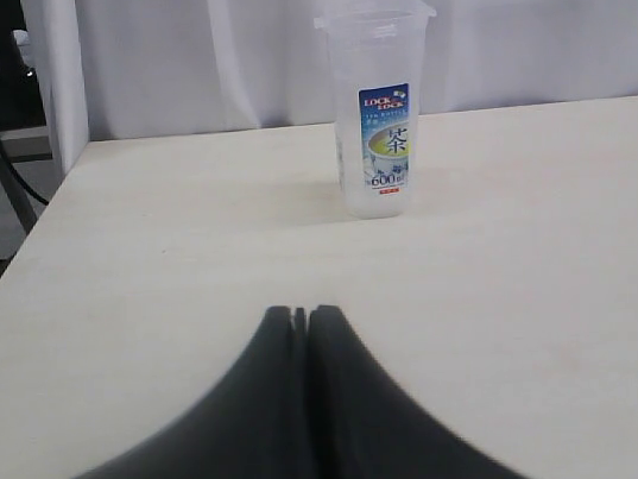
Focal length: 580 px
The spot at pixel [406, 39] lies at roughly 417 mm from the camera.
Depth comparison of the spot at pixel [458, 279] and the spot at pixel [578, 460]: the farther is the spot at pixel [458, 279].
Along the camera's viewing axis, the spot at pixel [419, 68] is 441 mm out.
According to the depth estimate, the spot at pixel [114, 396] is 361 mm from the camera.
